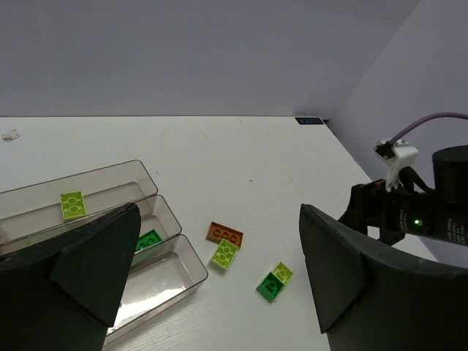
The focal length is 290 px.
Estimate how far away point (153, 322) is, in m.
0.402
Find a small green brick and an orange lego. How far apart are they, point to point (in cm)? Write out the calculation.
Small green brick: pixel (227, 251), depth: about 49.9 cm
Orange lego: pixel (218, 232), depth: about 52.4 cm
Difference across the image: about 3.4 cm
Depth difference = 52.4 - 49.9 = 2.5 cm
Distance = sqrt(difference across the image^2 + depth difference^2) = sqrt(3.4^2 + 2.5^2) = 4.2 cm
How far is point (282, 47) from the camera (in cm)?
66.0
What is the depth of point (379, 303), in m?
0.068
